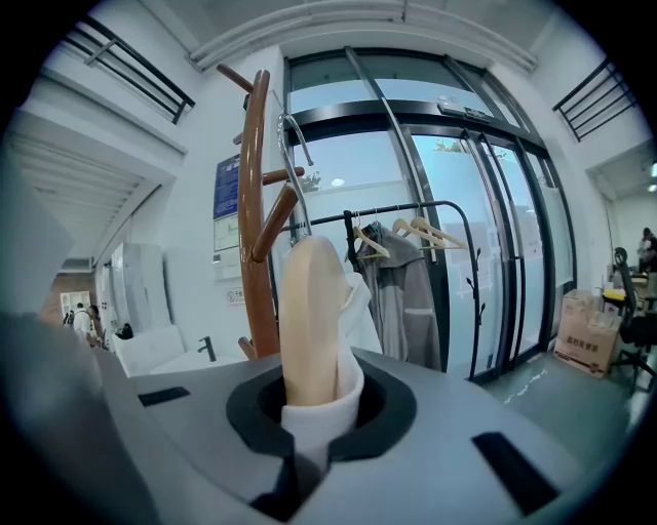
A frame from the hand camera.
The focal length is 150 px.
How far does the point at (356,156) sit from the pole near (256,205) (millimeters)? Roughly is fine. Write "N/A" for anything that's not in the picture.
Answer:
1299 millimetres
